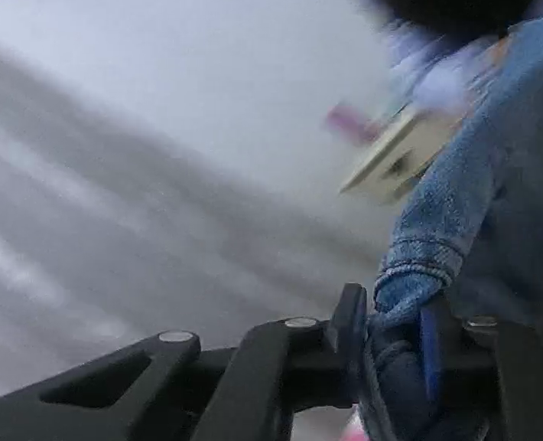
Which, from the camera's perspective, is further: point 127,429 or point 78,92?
point 78,92

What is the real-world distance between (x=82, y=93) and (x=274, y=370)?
2.08 meters

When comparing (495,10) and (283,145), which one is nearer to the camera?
(495,10)

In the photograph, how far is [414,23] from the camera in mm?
776

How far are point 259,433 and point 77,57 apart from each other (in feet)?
6.92

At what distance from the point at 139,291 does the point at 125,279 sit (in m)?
0.06

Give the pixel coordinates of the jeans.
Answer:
(538,148)

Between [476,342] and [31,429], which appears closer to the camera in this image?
[31,429]

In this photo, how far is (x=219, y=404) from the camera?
0.07 meters

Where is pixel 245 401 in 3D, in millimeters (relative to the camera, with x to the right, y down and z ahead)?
(-4, 24, 75)

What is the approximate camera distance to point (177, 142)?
79.43 inches

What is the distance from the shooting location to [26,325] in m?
1.61

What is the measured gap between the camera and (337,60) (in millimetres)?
1690

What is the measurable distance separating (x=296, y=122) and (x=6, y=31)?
3.891 feet

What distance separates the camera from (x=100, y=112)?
1.96 meters

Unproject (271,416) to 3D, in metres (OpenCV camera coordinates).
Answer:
(-0.001, 0.025, 0.071)

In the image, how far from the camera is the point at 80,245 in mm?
1745

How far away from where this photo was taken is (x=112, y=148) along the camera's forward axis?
190.5 centimetres
